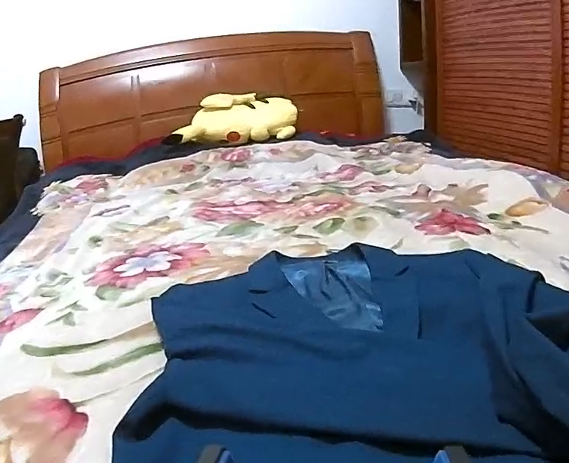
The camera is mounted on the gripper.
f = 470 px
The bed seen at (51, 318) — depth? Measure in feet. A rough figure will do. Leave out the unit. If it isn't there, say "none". 2
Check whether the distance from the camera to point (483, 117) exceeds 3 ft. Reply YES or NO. YES.
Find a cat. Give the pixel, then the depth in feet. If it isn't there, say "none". none
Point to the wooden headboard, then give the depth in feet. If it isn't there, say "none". (211, 82), 6 ft
